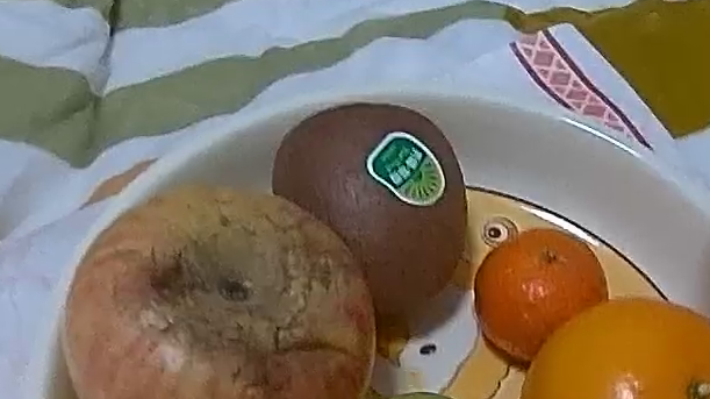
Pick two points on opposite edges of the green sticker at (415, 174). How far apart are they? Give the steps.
Real size ≈ 2.1 cm
Endpoints: (378, 144), (441, 195)
Apparent size = √((441 - 378)² + (195 - 144)²) = 81 px
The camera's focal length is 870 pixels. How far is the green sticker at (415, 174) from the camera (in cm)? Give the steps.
Depth = focal length × real size / apparent size = 870 × 2.1 / 81 = 22.6 cm
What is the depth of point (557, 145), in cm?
26.1
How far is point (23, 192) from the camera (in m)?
0.470
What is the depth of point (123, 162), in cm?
50.6
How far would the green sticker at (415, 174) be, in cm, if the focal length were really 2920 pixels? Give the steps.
Depth = focal length × real size / apparent size = 2920 × 2.1 / 81 = 75.7 cm
